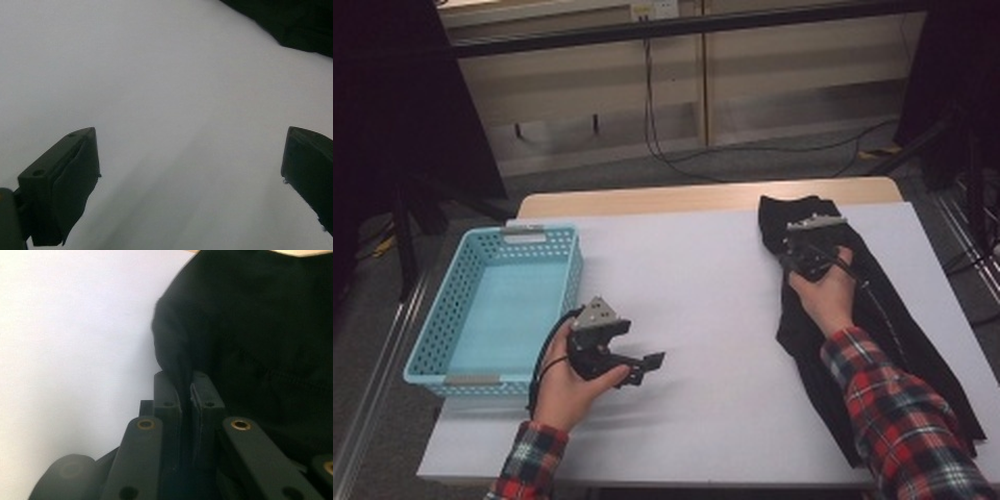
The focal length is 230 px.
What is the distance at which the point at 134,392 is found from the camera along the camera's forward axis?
0.12 meters

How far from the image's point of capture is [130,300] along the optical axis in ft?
0.52

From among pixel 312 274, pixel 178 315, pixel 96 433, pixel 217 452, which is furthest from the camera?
pixel 312 274

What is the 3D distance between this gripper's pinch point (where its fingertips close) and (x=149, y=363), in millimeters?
26

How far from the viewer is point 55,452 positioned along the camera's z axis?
0.11m

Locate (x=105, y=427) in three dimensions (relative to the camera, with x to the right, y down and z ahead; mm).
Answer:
(-31, 26, 113)

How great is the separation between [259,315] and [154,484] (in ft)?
0.46

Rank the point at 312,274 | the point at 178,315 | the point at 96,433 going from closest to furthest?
the point at 96,433 → the point at 178,315 → the point at 312,274

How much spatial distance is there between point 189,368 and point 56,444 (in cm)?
7.4

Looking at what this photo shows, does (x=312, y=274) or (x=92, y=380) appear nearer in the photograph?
(x=92, y=380)

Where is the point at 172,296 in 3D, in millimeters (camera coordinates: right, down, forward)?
(4, -49, 141)

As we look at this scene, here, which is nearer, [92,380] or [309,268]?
[92,380]

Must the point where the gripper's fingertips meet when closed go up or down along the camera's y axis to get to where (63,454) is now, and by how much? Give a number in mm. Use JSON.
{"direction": "down", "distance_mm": 31}

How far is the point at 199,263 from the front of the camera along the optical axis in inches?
6.27

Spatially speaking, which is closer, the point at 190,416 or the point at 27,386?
the point at 190,416

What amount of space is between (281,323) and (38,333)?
0.16m

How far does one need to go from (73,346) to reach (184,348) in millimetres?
71

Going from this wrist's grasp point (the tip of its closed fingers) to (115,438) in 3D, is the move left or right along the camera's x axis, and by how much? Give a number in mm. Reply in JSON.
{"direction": "left", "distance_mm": 30}

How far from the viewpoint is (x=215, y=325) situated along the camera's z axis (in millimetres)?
144

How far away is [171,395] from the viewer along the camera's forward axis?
8.5 cm

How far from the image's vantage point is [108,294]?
16.2 centimetres

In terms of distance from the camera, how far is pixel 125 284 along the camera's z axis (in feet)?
0.55

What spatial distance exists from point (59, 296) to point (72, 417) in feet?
0.31

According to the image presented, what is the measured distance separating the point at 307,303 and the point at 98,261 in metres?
0.16

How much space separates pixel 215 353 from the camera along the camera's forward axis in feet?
0.46

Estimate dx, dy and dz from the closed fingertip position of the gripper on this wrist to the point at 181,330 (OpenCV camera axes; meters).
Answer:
(0.003, -0.030, 0.011)

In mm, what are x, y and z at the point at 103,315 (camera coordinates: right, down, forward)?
(-43, -40, 151)
